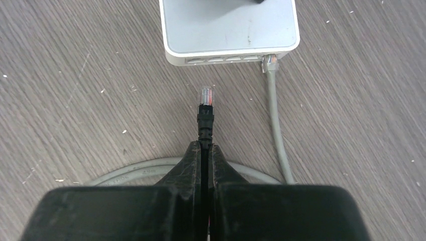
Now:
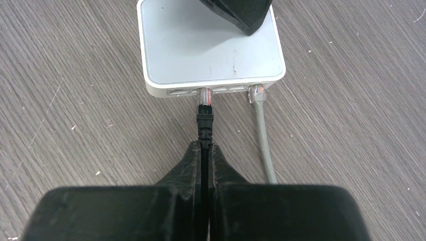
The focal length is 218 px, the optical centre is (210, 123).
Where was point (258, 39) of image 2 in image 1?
[275, 9]
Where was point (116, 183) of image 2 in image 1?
[140, 140]
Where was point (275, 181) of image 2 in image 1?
[282, 146]
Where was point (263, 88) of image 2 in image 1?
[276, 58]
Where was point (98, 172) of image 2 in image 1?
[124, 131]
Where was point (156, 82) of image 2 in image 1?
[175, 51]
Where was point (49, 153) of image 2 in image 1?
[83, 113]
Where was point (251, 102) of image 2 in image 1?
[264, 71]
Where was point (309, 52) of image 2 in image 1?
[327, 22]
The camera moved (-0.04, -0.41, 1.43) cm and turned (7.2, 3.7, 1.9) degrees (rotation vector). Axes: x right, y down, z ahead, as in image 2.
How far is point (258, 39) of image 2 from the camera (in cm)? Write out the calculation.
Match in image 1: (275, 9)
Lens distortion: small
Corrected for the turn = (275, 9) rotated by (-7.2, -3.7, -1.9) degrees = (254, 42)
Disparity in x = 254 - 258 = -4 px, too small to triangulate
Depth: about 16.0 cm
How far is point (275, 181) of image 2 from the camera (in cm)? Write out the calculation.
Match in image 1: (282, 146)
Lens distortion: small
Corrected for the turn = (282, 146) rotated by (-7.2, -3.7, -1.9) degrees = (269, 171)
Disparity in y = 171 - 181 = -10 px
Pixels from centre = 171 - 123 = 48 px
Depth = (focal length * move down - pixels from centre * move ahead) / disparity = (218 * (-0.41) - 48 * 1.43) / (-10) = (-89.38 - 68.64) / (-10) = -158.02 / (-10) = 15.8 cm
